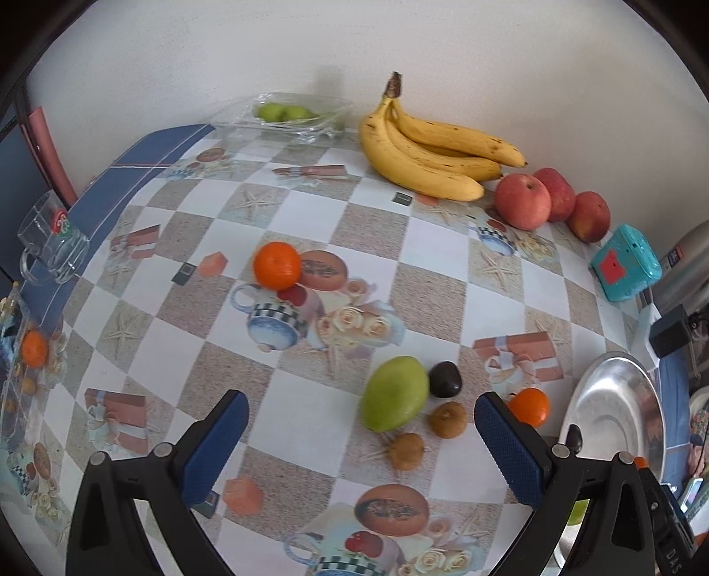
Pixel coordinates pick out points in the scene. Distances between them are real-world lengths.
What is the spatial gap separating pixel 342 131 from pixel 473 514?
45.8cm

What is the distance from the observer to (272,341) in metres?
0.20

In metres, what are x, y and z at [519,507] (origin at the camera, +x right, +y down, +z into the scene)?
(0.126, 0.155, 0.146)

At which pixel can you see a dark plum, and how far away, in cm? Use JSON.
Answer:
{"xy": [445, 379], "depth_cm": 17.7}

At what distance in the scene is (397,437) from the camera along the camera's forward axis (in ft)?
0.53

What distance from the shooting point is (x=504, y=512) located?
14.5 cm

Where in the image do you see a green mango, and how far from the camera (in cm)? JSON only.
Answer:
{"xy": [394, 395], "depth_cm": 15.4}

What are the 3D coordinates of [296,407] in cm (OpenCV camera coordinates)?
(-4.4, 6.6, 17.8)

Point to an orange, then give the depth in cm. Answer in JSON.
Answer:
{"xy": [529, 406], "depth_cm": 15.6}

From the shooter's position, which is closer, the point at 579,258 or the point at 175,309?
the point at 175,309

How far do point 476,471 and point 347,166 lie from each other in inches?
13.75

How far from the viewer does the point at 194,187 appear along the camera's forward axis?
27.1 cm

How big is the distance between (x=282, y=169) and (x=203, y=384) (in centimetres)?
26.4

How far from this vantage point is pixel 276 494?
0.15 m

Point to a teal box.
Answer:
(627,264)

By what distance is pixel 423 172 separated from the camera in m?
0.27

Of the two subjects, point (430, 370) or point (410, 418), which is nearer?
point (410, 418)

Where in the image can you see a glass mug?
[51, 241]

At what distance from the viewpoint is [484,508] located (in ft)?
0.48

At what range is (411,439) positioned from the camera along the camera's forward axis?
15.7cm

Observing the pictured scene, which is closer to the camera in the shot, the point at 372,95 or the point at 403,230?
the point at 403,230

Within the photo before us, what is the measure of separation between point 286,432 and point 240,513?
0.238 feet
